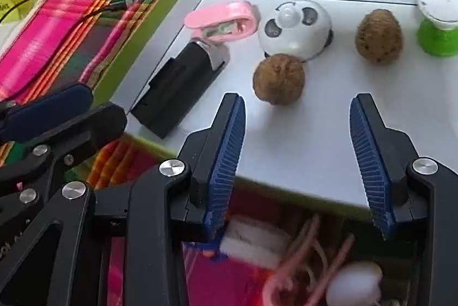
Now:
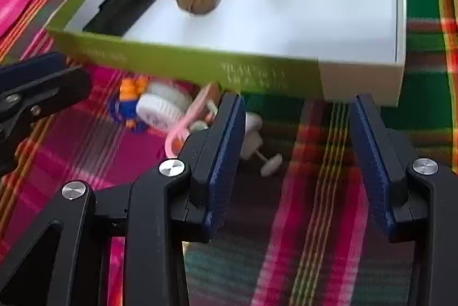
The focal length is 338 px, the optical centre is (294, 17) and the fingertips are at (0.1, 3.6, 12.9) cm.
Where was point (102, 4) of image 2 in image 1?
[153, 80]
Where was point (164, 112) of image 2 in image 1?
[259, 259]
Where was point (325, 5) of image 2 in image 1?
[438, 99]
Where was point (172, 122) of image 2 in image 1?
[268, 268]
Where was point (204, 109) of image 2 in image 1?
[309, 253]
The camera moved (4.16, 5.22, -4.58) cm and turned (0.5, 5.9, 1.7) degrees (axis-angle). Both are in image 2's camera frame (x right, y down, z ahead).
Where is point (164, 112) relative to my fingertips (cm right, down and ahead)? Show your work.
Match in image 1: (259, 259)
Lens distortion: too large to triangulate
Depth ≈ 15.2 cm
Right of the camera ≈ -6.3 cm
Down from the camera ≈ 4.6 cm
From the fingertips = (right, down, depth) - fingertips = (-6.3, 4.6, 15.2) - (0.1, 3.6, 12.9) = (-6.4, 1.0, 2.3) cm
Between the fingers? no
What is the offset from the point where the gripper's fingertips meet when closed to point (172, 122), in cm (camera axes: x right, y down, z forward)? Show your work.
Match in image 1: (268, 268)
Lens distortion: too large to triangulate
Depth ≈ 15.2 cm
Right of the camera ≈ -6.0 cm
Down from the camera ≈ 5.1 cm
From the fingertips = (right, down, depth) - fingertips = (-6.0, 5.1, 15.2) - (0.1, 3.6, 12.9) = (-6.1, 1.5, 2.3) cm
Between the fingers? no
